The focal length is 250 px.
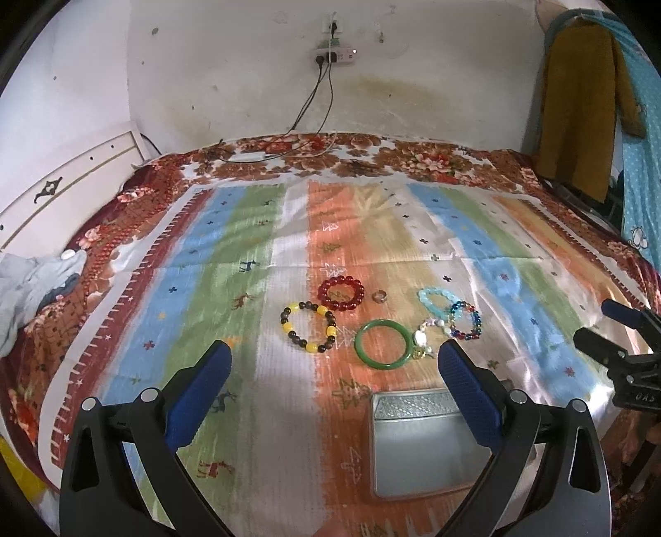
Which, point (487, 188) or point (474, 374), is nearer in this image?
point (474, 374)

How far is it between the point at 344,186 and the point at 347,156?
0.914 feet

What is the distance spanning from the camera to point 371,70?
824 mm

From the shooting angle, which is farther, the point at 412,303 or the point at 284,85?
the point at 284,85

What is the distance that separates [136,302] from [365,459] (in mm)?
421

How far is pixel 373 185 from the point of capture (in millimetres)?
738

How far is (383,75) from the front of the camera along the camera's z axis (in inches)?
33.17

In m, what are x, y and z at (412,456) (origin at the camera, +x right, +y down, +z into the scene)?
(0.076, 0.179, 0.192)

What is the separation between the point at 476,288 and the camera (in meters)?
0.397

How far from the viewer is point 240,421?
0.217 m

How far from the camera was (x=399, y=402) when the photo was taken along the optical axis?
0.203 m

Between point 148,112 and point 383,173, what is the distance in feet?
3.744

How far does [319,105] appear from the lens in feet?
3.031

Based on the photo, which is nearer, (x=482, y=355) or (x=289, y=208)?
(x=482, y=355)

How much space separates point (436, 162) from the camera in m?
0.928

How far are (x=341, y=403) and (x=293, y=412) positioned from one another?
5.1cm

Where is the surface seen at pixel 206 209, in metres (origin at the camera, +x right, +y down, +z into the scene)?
(-0.342, -0.170, 0.602)

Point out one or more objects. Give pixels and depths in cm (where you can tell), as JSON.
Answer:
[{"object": "yellow bracelet", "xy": [309, 329]}, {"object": "bed", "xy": [124, 289], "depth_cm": 36.1}, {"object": "green bangle", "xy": [384, 344]}, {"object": "tin", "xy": [417, 446], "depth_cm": 19.9}]
